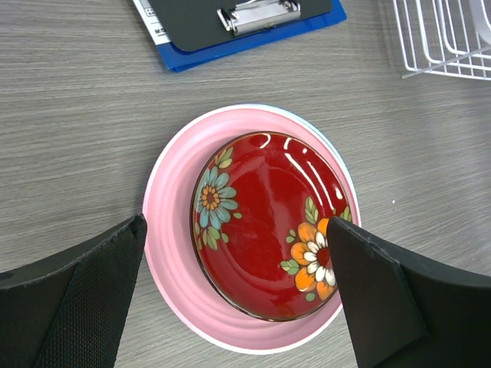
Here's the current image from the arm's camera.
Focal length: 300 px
How far do I need to slide sideways to line up with the pink plate at (185, 287)? Measure in inches.
Best guess: 1.6 inches left.

How far do I need to slide sideways to line up with the blue folder at (178, 60)? Measure in inches.
Best guess: 2.1 inches left.

How far forward is the blue folder at (178, 60), measured from the fingertips along where the gripper points? Measure in inches.
6.7 inches.

